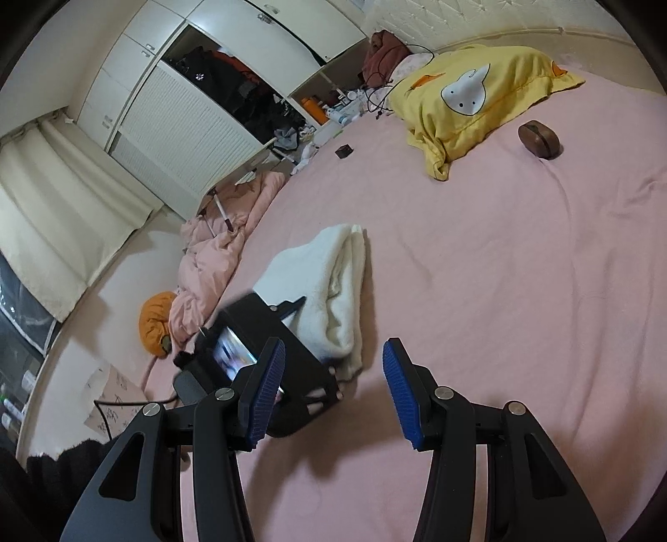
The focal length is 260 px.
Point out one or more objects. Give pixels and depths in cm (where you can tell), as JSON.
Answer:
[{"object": "small brown case", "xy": [540, 140]}, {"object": "pink bedsheet", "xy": [500, 292], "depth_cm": 20.0}, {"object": "yellow pillow", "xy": [480, 96], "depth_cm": 29.6}, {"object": "garment", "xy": [329, 288], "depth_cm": 31.3}]

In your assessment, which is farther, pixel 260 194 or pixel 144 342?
pixel 260 194

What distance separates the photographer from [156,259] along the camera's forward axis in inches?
60.02

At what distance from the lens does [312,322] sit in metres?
0.268

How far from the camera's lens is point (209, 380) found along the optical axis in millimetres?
169

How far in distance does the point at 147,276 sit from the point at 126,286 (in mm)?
185

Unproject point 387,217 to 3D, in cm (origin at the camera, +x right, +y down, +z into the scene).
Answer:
(9.6, -10.6, 42.4)

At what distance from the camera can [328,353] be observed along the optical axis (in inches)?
10.15

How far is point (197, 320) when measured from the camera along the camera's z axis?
0.864 metres

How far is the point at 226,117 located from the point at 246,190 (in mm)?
615

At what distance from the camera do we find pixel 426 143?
0.404 metres

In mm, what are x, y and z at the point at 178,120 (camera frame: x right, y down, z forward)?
(-1067, -1108, 1291)

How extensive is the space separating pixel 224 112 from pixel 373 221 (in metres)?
1.524

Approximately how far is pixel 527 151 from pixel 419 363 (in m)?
0.324

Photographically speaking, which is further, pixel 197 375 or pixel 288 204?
pixel 288 204

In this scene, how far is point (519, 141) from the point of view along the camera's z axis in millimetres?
267

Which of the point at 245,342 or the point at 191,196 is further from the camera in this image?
the point at 191,196

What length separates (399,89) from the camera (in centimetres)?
56.5
